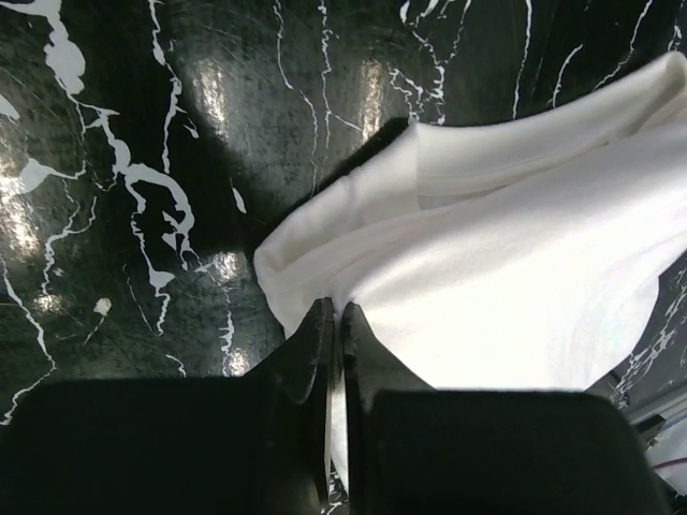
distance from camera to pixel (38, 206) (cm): 12.1
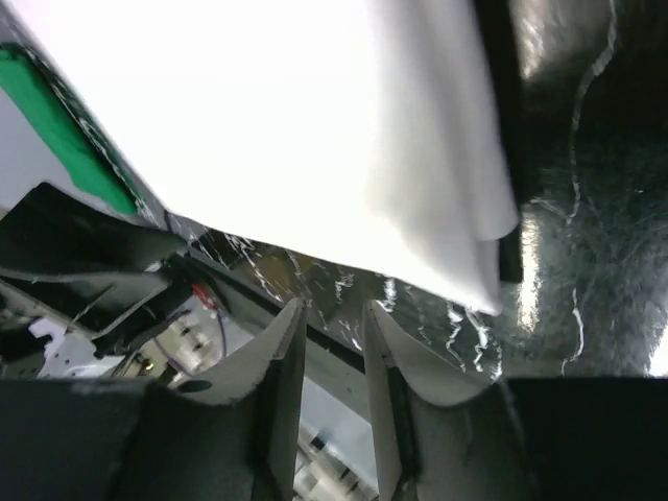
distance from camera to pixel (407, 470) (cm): 6.2
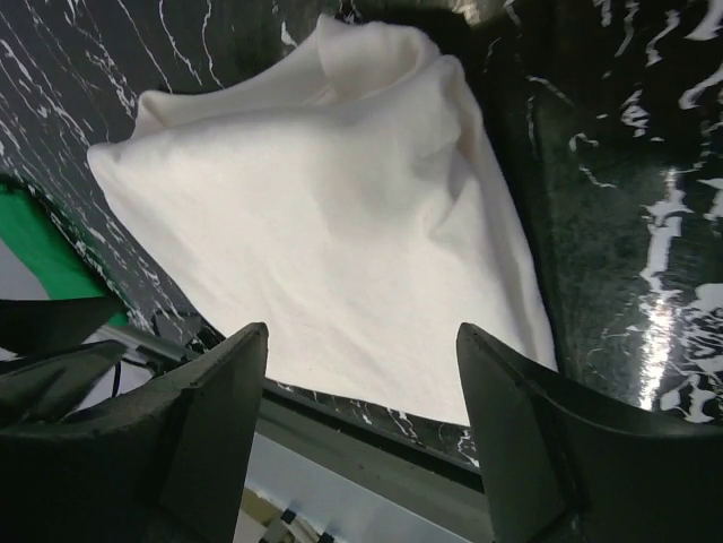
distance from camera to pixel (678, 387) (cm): 19.2
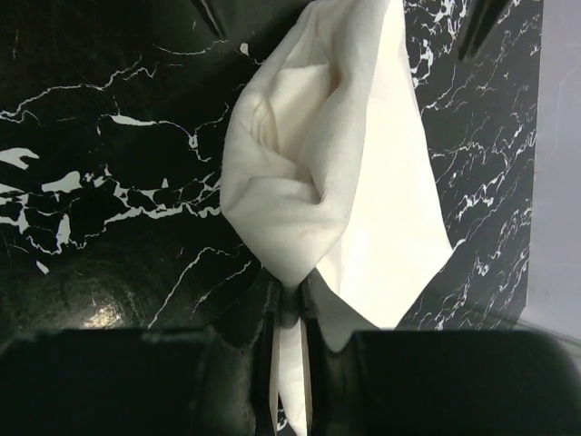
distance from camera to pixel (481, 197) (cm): 45.6
